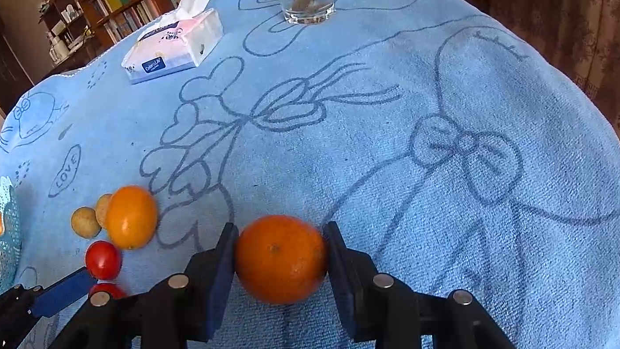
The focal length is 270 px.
Operator: A rope from the camera is just long enough to reach the tomato near column 103, row 258. Would it reach the tissue pack too?
(A) yes
(B) no
Robot: B
Operator: Discarding the one that sits lower in the picture, which of the orange near column 279, row 252 or the tissue pack is kept?
(A) the tissue pack
(B) the orange
Robot: A
Operator: As a diptych made by cutting this image in two, which panel omits the tomato near column 103, row 258, right or left?
(A) left
(B) right
Robot: B
Operator: Suppose someone mistakenly exchanged the positions of the tissue pack and the orange near column 279, row 252. Would the orange near column 279, row 252 end up on the right or left of the tissue pack from this camera's view?
(A) right
(B) left
Robot: B
Operator: If the tissue pack had been mistakenly moved to exactly where the orange near column 279, row 252 is, which way would it need to go back in the image, right or left?
(A) left
(B) right
Robot: A
Operator: Suppose you set the orange near column 279, row 252 and the tissue pack one over the other. Which one could fully conceal the other beneath it, the orange near column 279, row 252 or the tissue pack?
(A) the tissue pack
(B) the orange
Robot: A
